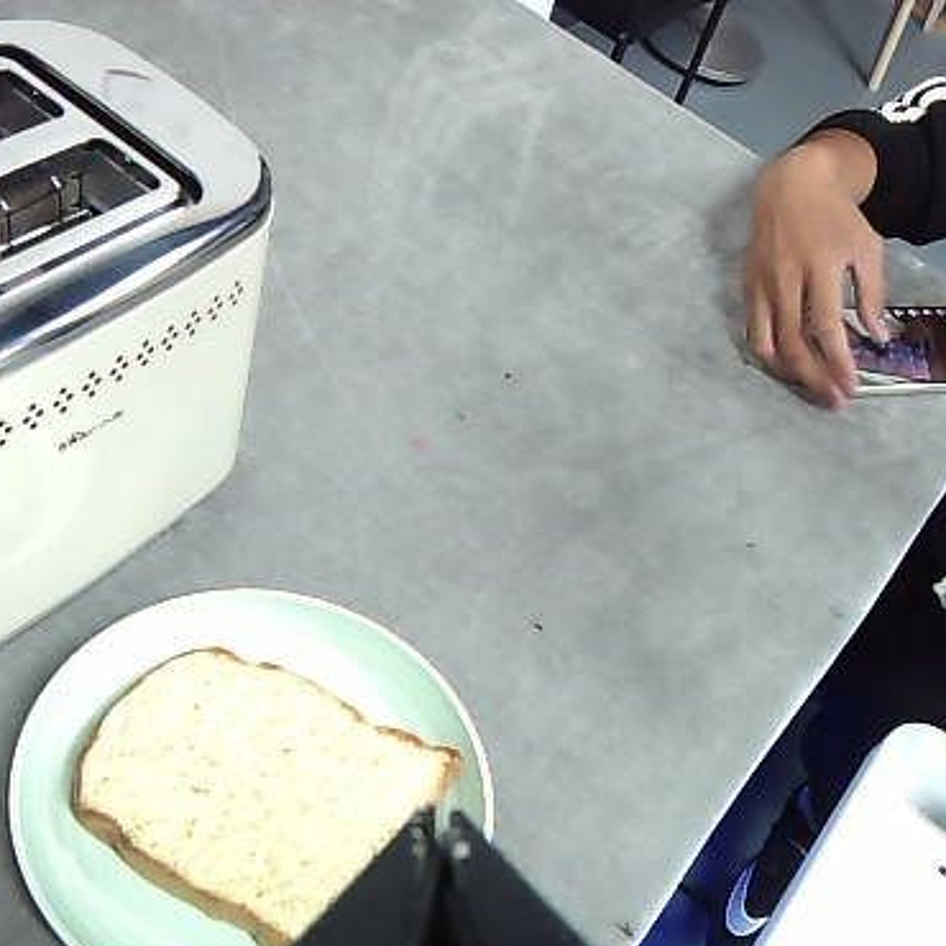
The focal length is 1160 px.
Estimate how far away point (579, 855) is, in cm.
53.1
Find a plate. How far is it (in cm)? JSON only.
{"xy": [144, 939], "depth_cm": 45.6}
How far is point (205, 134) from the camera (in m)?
0.47
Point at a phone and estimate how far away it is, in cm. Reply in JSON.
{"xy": [944, 346], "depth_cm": 83.4}
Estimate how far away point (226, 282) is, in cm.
45.9
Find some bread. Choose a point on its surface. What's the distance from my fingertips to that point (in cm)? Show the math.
Where the fingertips would meet: pixel (437, 849), depth: about 13.3 cm
Bread: pixel (233, 781), depth: about 49.9 cm
Ahead = object depth - fingertip depth = 49.9 - 13.3 = 36.6 cm
Right of the fingertips: about -8.8 cm
Down from the fingertips: about 4.5 cm
Distance = sqrt(ahead^2 + right^2 + down^2) = sqrt(36.6^2 + (-8.8)^2 + 4.5^2) = 37.9 cm
